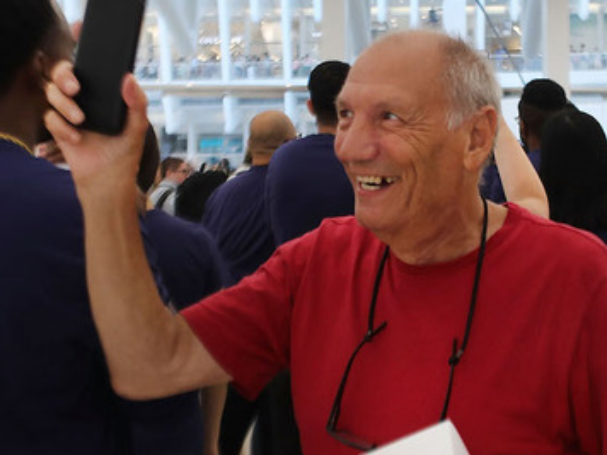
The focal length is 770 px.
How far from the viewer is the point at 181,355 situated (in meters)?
1.18

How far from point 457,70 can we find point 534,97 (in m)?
1.93

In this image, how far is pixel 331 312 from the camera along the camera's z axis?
1222 mm

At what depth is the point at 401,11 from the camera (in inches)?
434

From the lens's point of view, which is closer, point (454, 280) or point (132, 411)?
point (454, 280)

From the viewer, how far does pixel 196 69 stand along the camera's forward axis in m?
11.4

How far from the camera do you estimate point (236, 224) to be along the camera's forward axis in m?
3.29

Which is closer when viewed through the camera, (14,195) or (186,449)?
(14,195)

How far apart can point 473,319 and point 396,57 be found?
414mm

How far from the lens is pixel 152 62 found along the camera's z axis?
37.6ft

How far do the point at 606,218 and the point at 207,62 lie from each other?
31.6 feet

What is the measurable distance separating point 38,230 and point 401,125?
21.2 inches

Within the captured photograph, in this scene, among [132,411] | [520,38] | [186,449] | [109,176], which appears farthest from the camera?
[520,38]

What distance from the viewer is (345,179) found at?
2765mm

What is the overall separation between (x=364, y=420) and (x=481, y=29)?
10541 mm

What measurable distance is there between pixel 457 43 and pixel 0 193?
2.34 ft

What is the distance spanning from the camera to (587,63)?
10920 millimetres

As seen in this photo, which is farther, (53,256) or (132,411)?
(132,411)

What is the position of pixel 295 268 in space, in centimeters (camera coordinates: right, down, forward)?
(-1, 6, 130)

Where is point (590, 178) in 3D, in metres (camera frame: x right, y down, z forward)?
(0.92, -0.16, 2.37)

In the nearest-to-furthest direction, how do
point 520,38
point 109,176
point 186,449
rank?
point 109,176
point 186,449
point 520,38

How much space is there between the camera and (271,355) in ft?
4.18

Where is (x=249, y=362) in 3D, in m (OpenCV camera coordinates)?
(-0.08, 0.20, 1.24)
